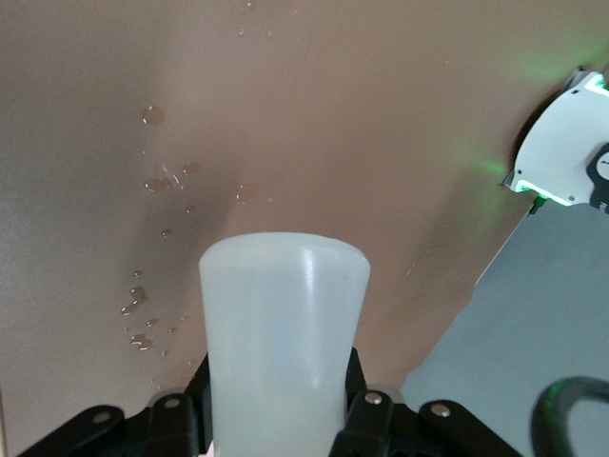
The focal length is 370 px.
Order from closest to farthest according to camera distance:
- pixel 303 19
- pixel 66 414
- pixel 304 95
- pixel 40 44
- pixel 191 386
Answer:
1. pixel 191 386
2. pixel 40 44
3. pixel 303 19
4. pixel 304 95
5. pixel 66 414

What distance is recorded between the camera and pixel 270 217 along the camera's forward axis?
35.0cm

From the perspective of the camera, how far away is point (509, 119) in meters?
0.478

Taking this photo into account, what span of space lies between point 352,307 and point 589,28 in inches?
21.03

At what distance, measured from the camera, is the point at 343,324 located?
0.133m

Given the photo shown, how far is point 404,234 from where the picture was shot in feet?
1.671

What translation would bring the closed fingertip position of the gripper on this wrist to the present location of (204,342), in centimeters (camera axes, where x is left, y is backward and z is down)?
(10.4, -24.6, 6.6)

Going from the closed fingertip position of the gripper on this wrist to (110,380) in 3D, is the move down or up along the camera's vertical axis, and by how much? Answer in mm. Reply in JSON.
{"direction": "down", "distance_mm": 91}

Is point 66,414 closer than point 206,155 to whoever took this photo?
No

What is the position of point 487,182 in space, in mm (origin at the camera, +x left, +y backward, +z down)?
(-272, -550, -72)

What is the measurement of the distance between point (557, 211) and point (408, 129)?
1046 millimetres

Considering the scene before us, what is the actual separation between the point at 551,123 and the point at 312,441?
54.0 centimetres

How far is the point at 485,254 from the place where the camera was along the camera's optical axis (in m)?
0.737

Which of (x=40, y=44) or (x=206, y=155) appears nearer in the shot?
(x=40, y=44)

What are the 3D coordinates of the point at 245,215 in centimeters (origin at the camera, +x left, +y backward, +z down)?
(5.5, -33.3, -1.3)

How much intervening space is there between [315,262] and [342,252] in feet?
0.039

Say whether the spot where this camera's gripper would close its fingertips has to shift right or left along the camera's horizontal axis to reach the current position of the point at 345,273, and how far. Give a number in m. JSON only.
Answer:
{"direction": "right", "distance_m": 0.025}

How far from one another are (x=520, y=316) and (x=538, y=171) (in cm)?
93.2

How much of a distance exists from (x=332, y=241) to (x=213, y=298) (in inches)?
1.86

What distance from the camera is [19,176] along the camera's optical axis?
0.715 ft

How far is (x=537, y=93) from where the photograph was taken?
1.565 feet

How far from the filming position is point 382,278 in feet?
1.803

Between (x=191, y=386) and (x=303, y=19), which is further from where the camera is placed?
(x=303, y=19)

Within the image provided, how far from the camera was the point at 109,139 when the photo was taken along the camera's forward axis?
9.17 inches

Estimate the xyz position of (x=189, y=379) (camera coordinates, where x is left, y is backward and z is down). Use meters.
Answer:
(0.140, -0.438, 0.179)

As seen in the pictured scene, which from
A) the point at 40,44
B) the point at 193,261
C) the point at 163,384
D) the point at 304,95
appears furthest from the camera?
the point at 163,384

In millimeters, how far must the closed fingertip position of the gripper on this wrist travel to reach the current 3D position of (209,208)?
177
